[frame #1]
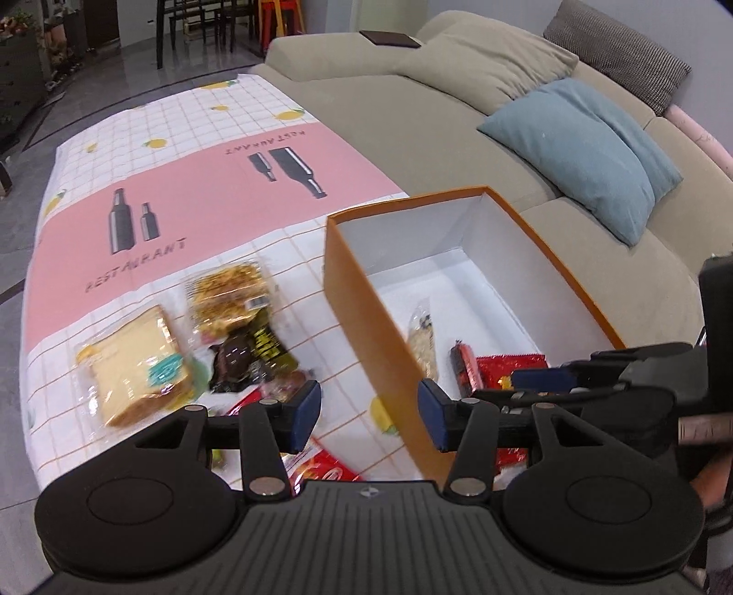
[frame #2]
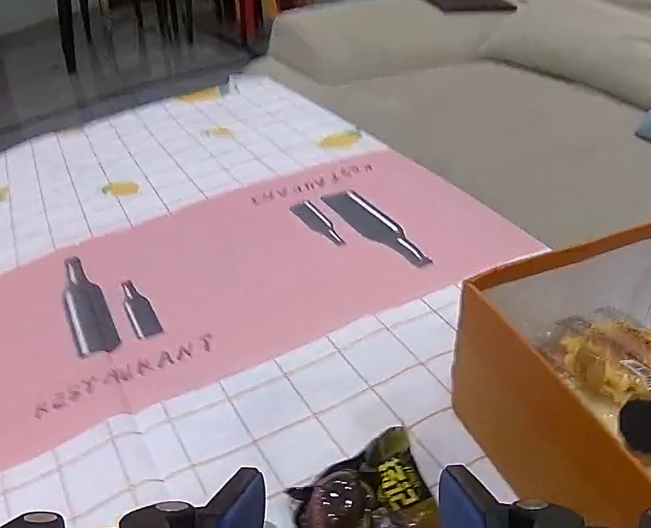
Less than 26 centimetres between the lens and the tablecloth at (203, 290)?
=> No
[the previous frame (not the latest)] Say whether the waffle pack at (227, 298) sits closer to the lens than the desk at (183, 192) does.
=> Yes
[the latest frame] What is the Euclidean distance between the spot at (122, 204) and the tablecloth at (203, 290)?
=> 23.3 centimetres
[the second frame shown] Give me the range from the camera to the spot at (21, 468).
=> 40.1 centimetres
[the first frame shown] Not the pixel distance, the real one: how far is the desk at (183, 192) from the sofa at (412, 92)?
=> 67.3 centimetres
